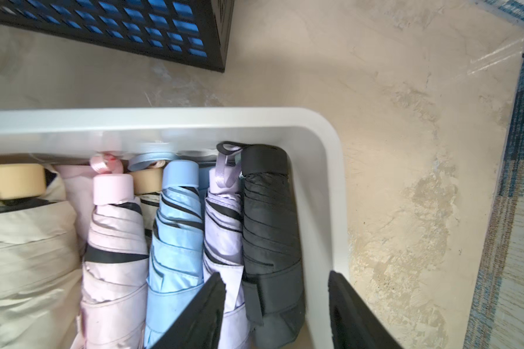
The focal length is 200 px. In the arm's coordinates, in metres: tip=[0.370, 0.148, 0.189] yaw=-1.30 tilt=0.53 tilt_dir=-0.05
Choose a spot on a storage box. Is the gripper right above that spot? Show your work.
Storage box: pixel (44, 135)
Going straight down, the gripper lands at: (263, 241)
Error right in the image: about -0.129 m
Error up in the image: about 0.070 m
Image right, in the arm's axes = (cos(yaw), sin(yaw)) = (cos(-1.30), sin(-1.30)) = (0.267, -0.964)
Image up, in the arm's axes = (-sin(yaw), cos(yaw)) = (0.964, 0.267)
Move = error right * image right + error up * image up = -0.129 * (0.267, -0.964) + 0.070 * (0.964, 0.267) = (0.033, 0.143) m
New position = tip + move = (0.370, 0.148) + (0.033, 0.143) = (0.403, 0.291) m
Length of the move = sqrt(0.033^2 + 0.143^2) = 0.147 m
Lined up (within 0.02 m)? 0.147 >= 0.02, so no
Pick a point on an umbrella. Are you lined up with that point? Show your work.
Umbrella: pixel (176, 249)
Going straight down, the gripper lands at: (263, 241)
Error right in the image: about -0.072 m
Error up in the image: about -0.007 m
Image right, in the arm's axes = (cos(yaw), sin(yaw)) = (cos(-1.30), sin(-1.30)) = (0.267, -0.964)
Image up, in the arm's axes = (-sin(yaw), cos(yaw)) = (0.964, 0.267)
Move = error right * image right + error up * image up = -0.072 * (0.267, -0.964) + (-0.007) * (0.964, 0.267) = (-0.026, 0.068) m
New position = tip + move = (0.370, 0.148) + (-0.026, 0.068) = (0.344, 0.216) m
Length of the move = sqrt((-0.026)^2 + 0.068^2) = 0.073 m
Lined up (within 0.02 m)? 0.073 >= 0.02, so no
